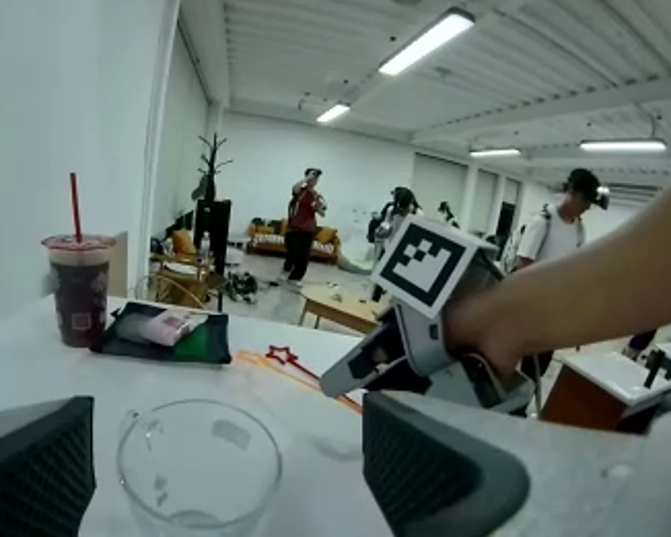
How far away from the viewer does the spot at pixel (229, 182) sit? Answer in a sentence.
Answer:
That's 463 centimeters.
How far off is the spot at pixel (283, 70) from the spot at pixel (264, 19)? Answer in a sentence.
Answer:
I get 125 centimeters.
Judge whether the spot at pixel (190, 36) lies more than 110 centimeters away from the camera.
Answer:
yes
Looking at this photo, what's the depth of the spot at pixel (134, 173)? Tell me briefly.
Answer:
117 centimeters from the camera.
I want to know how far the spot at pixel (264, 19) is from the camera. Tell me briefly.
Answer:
242 centimeters, roughly.
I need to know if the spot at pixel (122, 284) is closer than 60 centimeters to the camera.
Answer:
no
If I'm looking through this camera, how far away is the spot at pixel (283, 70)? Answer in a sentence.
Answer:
Its depth is about 365 centimeters.
